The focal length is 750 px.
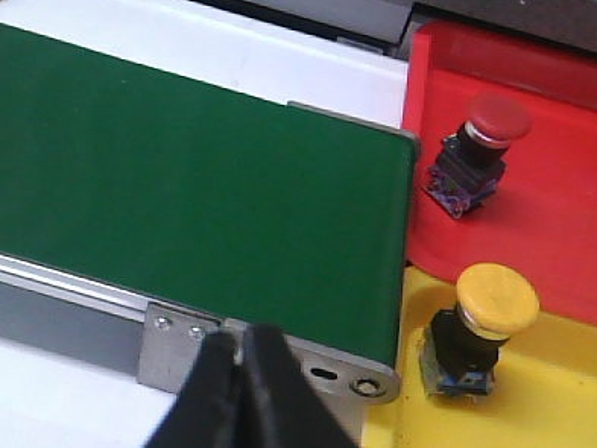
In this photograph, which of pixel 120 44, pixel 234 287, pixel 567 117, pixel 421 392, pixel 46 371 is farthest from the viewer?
pixel 567 117

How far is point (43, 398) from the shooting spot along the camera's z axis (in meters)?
0.353

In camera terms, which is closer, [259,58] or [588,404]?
[588,404]

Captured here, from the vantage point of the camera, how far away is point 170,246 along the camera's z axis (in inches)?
13.39

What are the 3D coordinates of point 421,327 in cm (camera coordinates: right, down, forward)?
(6.7, 5.7, 42.5)

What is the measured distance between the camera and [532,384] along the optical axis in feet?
1.374

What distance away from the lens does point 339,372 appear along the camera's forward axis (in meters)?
0.327

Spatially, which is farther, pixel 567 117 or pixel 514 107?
pixel 567 117

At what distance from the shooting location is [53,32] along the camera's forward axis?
1.734 ft

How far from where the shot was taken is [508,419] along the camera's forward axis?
0.402 m

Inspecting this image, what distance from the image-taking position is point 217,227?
354mm

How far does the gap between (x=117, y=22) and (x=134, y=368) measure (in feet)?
0.957

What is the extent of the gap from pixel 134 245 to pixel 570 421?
0.244 metres

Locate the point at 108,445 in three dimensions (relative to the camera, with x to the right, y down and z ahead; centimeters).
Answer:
(-8.8, 10.2, 34.7)

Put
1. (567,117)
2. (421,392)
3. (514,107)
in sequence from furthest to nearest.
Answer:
1. (567,117)
2. (514,107)
3. (421,392)

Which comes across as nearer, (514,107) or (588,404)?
(588,404)

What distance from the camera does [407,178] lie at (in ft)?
1.336

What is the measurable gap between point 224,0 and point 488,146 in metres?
0.260

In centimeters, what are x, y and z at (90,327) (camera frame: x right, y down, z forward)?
(-10.7, 5.3, 38.3)

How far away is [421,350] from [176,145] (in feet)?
0.556

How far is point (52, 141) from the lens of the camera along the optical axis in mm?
364

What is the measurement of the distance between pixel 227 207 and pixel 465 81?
294 mm

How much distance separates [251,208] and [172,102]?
82 mm
